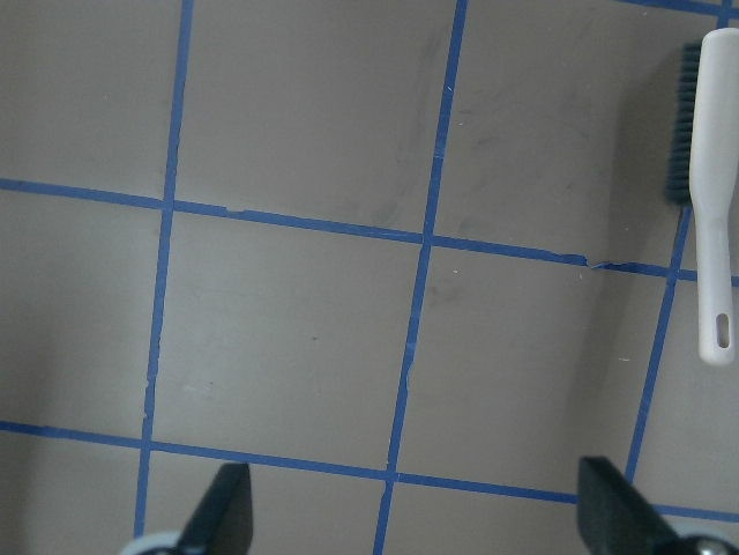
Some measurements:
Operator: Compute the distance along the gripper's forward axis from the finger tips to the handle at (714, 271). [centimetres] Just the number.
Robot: 28
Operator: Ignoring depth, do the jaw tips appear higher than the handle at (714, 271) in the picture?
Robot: no
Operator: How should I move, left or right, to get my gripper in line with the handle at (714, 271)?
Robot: right
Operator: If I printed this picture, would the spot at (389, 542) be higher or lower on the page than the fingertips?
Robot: lower
